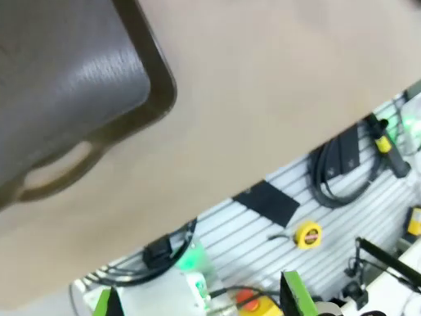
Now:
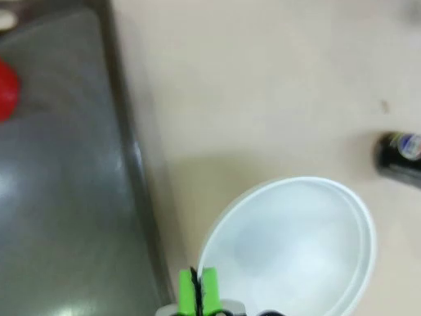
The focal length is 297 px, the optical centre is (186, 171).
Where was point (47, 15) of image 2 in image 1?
out of view
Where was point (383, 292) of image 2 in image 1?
[339, 35]
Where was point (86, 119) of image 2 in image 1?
out of view
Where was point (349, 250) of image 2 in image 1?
out of view
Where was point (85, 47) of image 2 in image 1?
out of view
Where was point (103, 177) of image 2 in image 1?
out of view
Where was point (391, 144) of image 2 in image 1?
out of view
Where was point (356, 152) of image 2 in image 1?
out of view
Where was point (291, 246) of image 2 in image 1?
out of view
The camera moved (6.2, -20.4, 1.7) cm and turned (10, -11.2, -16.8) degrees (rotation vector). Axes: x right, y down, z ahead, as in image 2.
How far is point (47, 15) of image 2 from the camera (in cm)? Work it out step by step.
In image 1: out of view, so can't triangulate
Depth ≈ 23.2 cm
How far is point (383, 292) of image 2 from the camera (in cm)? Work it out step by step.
In image 1: (339, 35)
Lens distortion: too large to triangulate
Depth ≈ 29.4 cm
